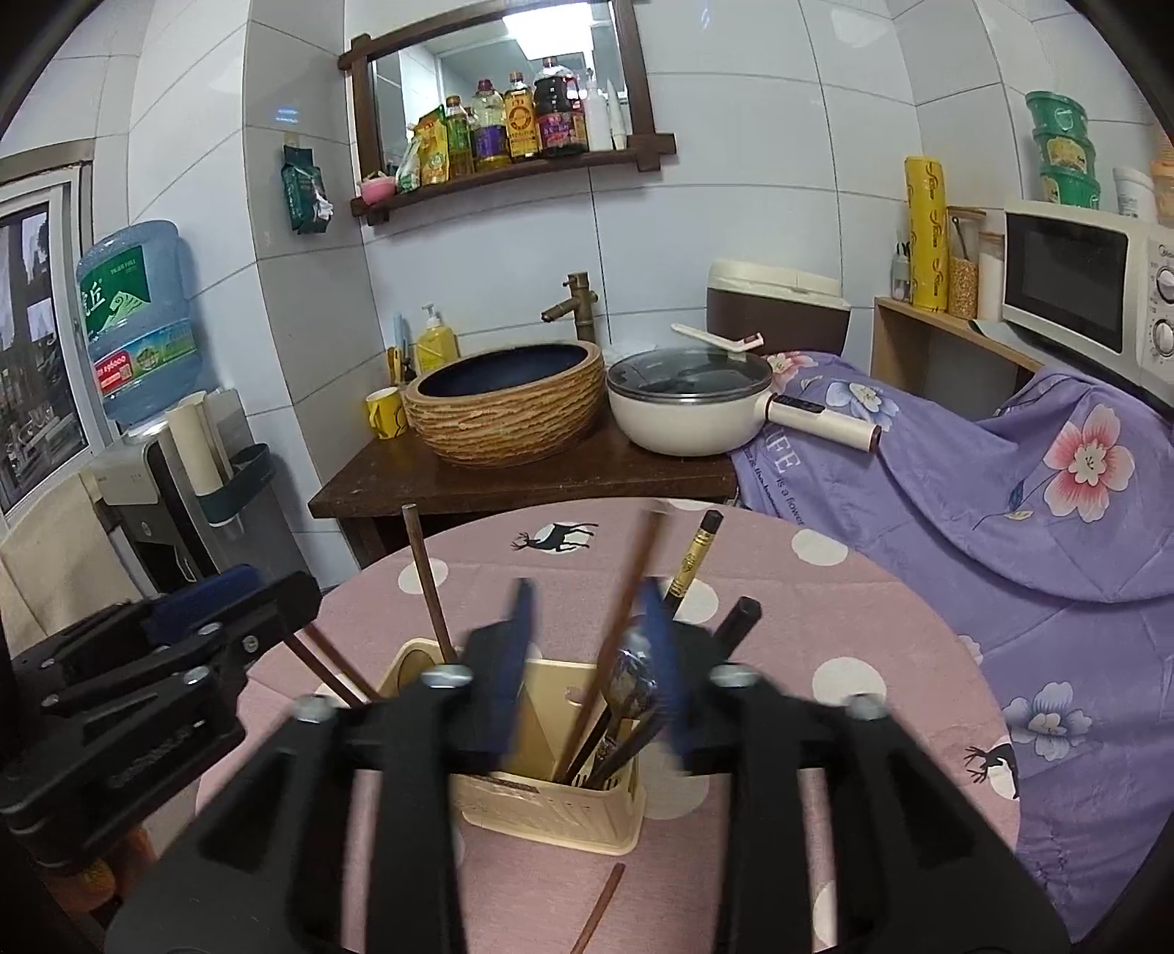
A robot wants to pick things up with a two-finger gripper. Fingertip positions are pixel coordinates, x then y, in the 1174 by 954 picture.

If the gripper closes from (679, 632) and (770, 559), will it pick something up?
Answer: No

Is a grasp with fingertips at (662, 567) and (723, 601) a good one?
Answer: Yes

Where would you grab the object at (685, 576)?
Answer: [[679, 561], [722, 592]]

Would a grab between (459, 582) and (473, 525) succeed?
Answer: No

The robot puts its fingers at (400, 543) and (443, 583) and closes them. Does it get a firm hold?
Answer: Yes

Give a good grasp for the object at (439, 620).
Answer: [[393, 567], [448, 566]]

